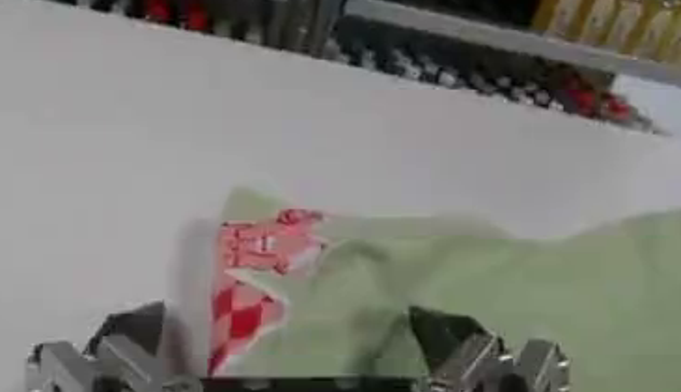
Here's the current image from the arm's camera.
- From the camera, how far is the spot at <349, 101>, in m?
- 0.475 m
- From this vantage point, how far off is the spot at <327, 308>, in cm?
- 26.1 cm
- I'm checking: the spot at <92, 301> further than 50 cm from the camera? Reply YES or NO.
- NO
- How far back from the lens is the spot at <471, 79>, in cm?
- 156.2 cm
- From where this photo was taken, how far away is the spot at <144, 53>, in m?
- 0.446 m
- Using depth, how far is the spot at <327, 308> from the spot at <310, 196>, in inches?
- 3.6 in
